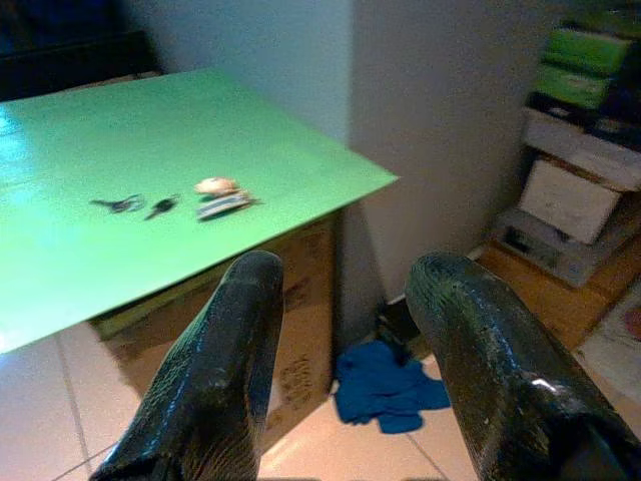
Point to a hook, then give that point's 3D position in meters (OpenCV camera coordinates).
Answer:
(222, 204), at (-0.116, -0.036, 0.478)

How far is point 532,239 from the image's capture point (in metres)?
0.918

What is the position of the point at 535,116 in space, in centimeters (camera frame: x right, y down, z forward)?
(45.5, -25.2, 85.9)

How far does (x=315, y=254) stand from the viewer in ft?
1.907

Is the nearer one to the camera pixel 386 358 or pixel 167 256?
pixel 167 256

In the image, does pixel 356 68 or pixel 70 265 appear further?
pixel 356 68

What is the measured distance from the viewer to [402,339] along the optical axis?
0.892 metres

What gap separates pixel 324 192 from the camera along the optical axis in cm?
52.4

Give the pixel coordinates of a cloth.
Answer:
(386, 386)

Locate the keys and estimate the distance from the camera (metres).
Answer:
(135, 205), 0.496 metres

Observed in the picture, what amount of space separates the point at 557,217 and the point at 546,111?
0.778ft

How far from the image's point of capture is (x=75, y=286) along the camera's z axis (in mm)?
394

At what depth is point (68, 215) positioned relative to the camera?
18.91 inches

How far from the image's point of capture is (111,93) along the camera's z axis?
0.809m

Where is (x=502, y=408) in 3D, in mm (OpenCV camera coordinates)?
(28, 27, 63)

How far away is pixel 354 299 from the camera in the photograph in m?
0.871

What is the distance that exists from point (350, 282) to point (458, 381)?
750mm

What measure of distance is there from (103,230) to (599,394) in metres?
0.493

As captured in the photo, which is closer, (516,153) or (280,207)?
(280,207)
